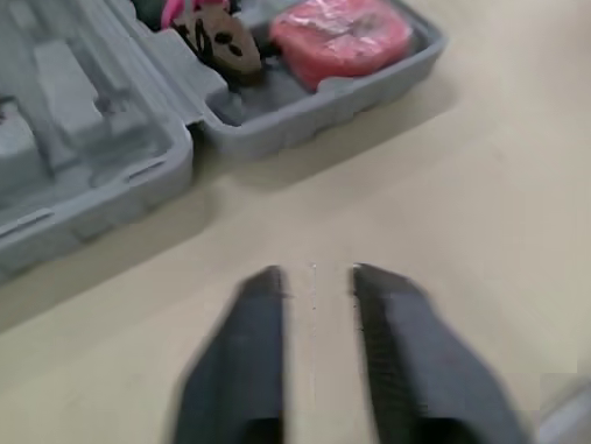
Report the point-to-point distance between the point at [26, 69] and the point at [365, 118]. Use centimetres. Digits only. 17.3
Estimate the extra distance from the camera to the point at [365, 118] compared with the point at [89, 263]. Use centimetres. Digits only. 5.1
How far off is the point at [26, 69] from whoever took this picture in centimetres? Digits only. 22.8
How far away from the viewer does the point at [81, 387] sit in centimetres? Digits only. 15.7
